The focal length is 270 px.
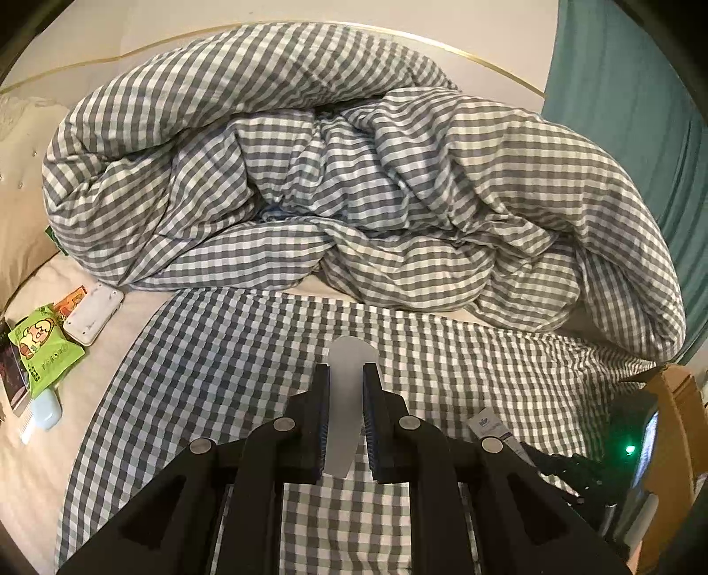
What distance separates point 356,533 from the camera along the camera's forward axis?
0.561 ft

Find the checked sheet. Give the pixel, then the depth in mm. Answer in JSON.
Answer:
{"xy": [221, 354], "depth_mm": 291}

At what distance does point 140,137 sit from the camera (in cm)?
18.7

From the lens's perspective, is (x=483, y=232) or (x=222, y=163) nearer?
(x=222, y=163)

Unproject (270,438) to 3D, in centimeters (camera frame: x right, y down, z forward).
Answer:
(-2.1, 3.9, 7.1)

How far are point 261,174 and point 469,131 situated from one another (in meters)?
0.258

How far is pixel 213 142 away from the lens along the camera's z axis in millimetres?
259

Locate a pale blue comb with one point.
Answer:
(47, 412)

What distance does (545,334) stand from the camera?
374 mm

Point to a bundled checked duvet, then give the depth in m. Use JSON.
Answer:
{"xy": [332, 177], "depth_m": 0.316}

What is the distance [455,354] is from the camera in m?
0.341

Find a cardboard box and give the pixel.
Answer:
(677, 398)

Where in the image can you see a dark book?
(13,372)

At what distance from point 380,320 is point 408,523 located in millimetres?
250

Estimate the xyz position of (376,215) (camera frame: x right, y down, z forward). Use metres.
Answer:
(0.042, -0.113, 0.340)

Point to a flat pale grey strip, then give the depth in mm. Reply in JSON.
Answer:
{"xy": [348, 354], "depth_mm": 141}

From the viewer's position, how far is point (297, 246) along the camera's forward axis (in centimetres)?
34.3

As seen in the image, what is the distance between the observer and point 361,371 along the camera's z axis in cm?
13.4

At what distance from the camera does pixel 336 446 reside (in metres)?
0.114

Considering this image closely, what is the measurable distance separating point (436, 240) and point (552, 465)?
31.5 cm

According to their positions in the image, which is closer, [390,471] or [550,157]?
[390,471]

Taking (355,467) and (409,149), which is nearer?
(355,467)

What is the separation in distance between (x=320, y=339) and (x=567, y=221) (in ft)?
1.193
